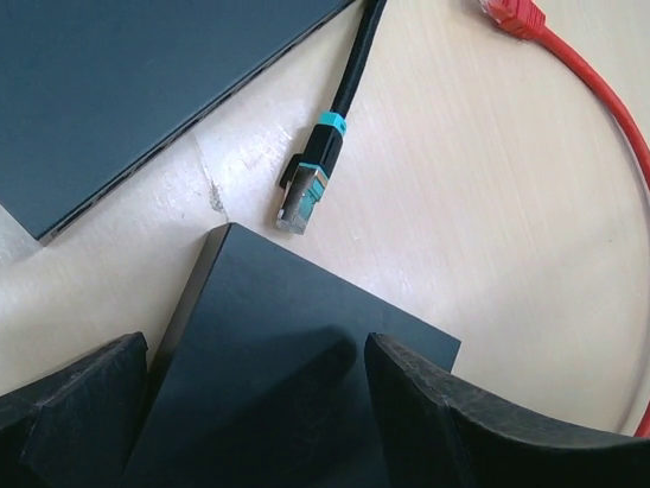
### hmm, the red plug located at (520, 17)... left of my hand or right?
Right.

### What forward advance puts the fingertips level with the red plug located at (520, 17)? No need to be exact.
0.13 m.

